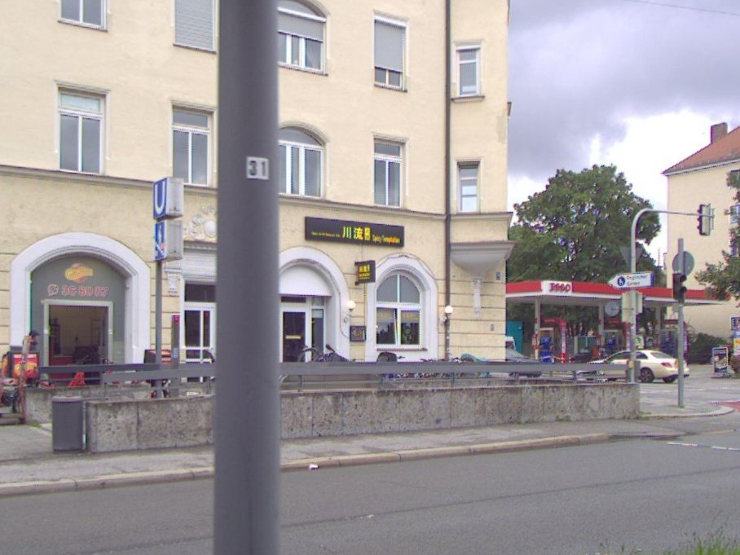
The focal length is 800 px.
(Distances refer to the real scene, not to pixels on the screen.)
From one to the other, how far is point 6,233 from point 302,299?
8608mm

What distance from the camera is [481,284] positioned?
88.1ft

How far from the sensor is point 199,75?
223cm

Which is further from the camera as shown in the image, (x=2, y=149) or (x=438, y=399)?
(x=2, y=149)

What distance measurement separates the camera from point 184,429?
37.2 ft

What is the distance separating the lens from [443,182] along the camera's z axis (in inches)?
1020

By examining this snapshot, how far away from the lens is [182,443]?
1098cm

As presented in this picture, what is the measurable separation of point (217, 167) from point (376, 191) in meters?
23.3

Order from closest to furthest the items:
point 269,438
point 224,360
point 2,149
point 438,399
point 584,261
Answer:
point 224,360 < point 269,438 < point 438,399 < point 2,149 < point 584,261

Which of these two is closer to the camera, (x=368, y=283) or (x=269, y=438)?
(x=269, y=438)

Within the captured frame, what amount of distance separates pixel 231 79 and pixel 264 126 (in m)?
0.18

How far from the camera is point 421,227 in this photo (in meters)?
25.4

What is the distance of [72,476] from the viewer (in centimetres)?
877

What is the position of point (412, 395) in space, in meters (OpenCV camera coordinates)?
(0.72, 1.97, 14.01)

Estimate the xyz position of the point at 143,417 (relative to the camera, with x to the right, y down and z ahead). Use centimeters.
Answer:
(-321, 190, 1098)

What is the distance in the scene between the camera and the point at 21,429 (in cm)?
1218

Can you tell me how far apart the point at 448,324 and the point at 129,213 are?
1094 cm

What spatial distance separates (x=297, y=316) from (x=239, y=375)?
21.0 metres

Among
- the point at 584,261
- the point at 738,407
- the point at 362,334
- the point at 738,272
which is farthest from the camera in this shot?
the point at 584,261

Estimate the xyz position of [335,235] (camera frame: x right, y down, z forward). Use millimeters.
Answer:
(-1049, -1155, 23410)

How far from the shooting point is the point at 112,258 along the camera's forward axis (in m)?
19.4

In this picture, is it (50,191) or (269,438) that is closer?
(269,438)

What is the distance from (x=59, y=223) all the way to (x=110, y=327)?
2763 millimetres
